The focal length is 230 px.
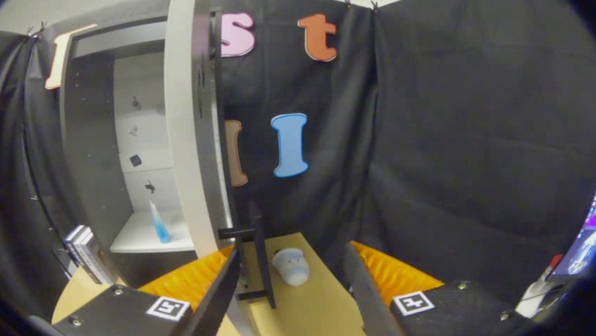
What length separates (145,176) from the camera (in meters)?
0.67

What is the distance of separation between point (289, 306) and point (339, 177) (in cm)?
67.3

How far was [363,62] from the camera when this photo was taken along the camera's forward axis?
2.951 feet

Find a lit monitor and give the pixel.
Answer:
(595,223)

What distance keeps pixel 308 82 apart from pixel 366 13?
1.772 ft

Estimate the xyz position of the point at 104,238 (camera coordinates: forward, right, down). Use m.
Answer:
(0.409, -0.492, 0.216)

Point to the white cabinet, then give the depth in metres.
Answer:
[96,127], 0.464 metres

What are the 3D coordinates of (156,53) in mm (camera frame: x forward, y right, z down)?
(603, -499, -457)

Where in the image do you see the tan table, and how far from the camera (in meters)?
(322, 319), 0.551 meters

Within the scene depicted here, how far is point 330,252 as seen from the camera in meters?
1.19

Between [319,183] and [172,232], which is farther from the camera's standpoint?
[319,183]

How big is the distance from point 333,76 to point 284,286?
968 millimetres

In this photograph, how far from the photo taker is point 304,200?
1038mm

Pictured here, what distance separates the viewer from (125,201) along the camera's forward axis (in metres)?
0.62

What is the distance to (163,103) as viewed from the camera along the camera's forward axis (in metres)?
0.67

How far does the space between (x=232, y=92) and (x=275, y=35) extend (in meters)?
0.33

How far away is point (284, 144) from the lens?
94.6 centimetres

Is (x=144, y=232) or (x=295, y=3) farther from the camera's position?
(x=295, y=3)

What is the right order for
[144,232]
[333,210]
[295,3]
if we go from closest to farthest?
[144,232], [295,3], [333,210]

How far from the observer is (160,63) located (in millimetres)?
626
